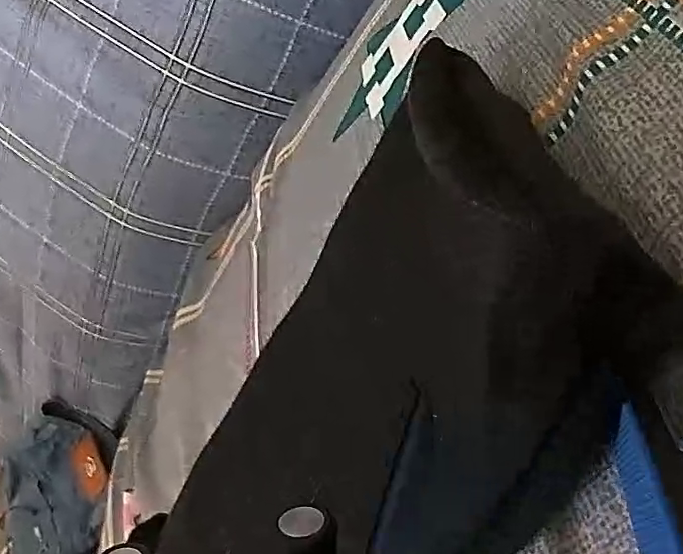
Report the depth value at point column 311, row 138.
15.2 inches.

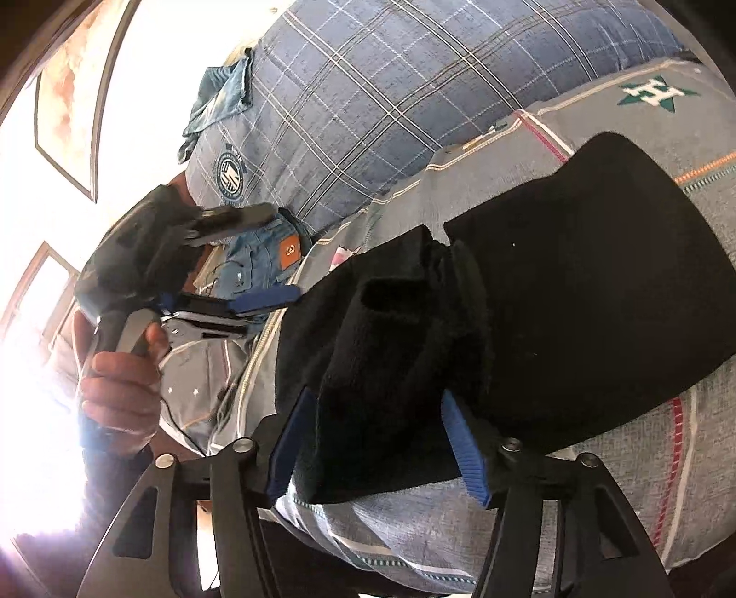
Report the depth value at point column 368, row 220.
14.7 inches.

